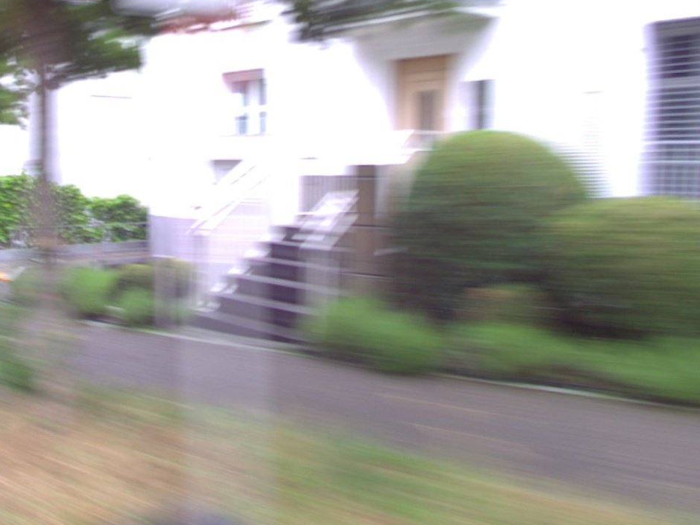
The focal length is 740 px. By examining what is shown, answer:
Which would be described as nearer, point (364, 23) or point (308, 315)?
point (364, 23)

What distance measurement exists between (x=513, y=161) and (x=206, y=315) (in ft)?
11.8

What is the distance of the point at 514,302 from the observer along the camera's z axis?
20.3ft

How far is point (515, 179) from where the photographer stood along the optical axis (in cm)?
651

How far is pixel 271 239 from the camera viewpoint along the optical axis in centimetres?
924

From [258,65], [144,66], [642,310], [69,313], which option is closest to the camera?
[642,310]

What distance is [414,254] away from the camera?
693 cm

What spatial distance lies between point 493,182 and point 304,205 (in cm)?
346

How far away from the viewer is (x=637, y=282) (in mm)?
5740

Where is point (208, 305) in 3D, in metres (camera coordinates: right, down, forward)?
(-1.61, 0.48, 8.28)

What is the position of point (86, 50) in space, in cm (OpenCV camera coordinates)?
(-203, -160, 536)

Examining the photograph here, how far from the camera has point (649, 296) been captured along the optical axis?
18.6 feet

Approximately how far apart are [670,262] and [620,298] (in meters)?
0.41

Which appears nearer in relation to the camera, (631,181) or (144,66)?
(631,181)

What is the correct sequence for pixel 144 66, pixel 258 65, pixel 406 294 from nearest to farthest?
pixel 406 294 → pixel 258 65 → pixel 144 66

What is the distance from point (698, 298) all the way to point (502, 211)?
1512 mm

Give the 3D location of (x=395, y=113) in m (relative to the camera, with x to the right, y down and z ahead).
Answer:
(0.59, -1.97, 10.25)

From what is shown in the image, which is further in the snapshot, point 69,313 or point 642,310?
point 69,313

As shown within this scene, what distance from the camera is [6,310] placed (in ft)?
31.9

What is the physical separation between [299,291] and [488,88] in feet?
11.3

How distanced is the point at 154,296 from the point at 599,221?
4.63m

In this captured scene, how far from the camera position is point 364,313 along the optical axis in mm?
6666

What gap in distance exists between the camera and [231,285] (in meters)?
8.53
